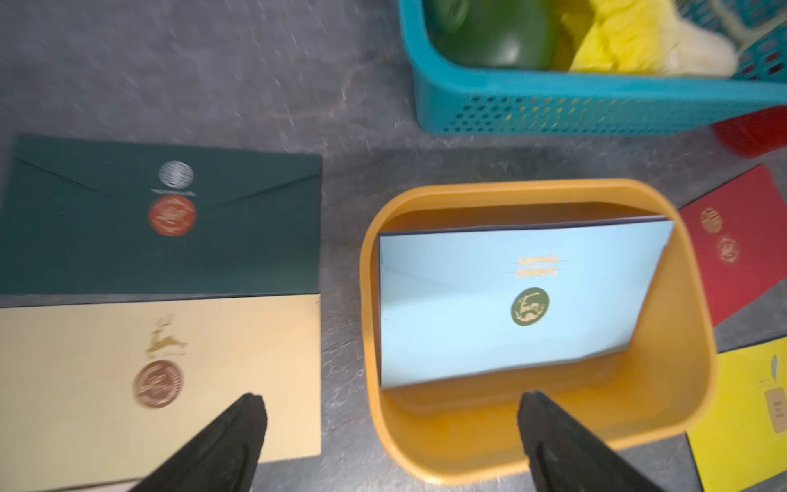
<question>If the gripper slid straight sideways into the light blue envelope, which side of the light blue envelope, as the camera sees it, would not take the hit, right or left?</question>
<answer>right</answer>
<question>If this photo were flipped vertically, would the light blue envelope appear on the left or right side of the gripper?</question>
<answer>right</answer>
